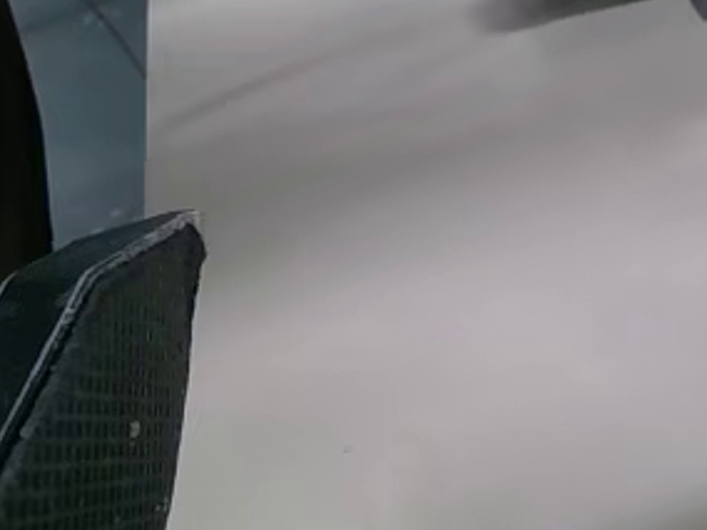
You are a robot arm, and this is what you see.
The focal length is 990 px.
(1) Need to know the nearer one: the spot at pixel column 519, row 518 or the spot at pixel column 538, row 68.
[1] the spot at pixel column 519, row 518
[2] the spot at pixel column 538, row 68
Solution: 1
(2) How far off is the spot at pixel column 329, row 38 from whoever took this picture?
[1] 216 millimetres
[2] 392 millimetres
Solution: 2
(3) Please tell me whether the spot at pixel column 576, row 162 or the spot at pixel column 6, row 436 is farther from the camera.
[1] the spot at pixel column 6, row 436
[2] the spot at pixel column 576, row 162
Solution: 2
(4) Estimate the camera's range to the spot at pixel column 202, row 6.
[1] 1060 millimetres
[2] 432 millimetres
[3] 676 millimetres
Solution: 2
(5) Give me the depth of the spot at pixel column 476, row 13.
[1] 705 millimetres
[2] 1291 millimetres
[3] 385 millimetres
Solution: 3
